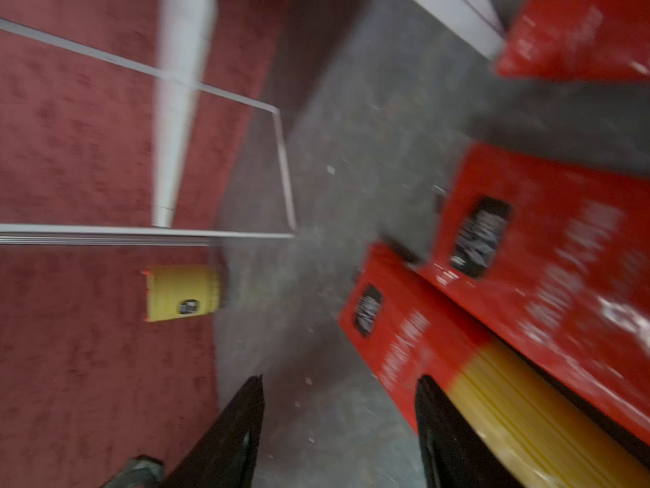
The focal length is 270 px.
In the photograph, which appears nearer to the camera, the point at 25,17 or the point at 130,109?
the point at 25,17

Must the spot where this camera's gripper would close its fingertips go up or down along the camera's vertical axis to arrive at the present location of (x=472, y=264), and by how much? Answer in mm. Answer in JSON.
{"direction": "up", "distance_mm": 38}

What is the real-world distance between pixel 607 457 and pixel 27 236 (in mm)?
1062

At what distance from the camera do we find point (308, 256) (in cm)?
35.3

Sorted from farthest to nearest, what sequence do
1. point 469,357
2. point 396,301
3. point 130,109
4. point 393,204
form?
1. point 130,109
2. point 393,204
3. point 396,301
4. point 469,357

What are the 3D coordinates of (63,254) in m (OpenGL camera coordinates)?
(-0.687, -0.024, -0.750)

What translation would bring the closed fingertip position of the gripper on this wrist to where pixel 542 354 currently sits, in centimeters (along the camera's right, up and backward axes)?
(9.8, 0.0, -2.9)

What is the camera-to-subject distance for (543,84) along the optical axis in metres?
0.14

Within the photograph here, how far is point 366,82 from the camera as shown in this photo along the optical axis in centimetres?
26.6

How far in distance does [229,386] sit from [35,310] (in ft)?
1.62

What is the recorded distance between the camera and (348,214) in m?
0.29

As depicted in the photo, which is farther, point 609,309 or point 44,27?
point 44,27

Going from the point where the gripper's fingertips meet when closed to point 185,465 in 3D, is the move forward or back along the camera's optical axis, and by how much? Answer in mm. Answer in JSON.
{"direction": "back", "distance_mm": 30}

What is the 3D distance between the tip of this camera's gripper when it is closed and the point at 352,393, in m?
0.20

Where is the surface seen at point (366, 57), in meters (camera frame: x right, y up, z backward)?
(0.042, 0.173, -0.267)

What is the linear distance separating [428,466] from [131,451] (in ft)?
2.76

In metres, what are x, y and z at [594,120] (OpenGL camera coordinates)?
(0.131, 0.056, -0.126)

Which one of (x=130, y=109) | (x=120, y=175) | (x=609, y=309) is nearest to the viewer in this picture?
(x=609, y=309)

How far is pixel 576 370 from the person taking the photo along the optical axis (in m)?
0.11

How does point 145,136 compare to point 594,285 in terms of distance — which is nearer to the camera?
point 594,285

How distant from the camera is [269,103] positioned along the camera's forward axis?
18.92 inches

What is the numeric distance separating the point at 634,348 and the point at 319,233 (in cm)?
26.9

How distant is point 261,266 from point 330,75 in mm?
304

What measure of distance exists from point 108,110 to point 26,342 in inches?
21.00

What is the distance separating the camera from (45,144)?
0.54 metres

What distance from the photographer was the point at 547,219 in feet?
0.39

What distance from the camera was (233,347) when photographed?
618 millimetres
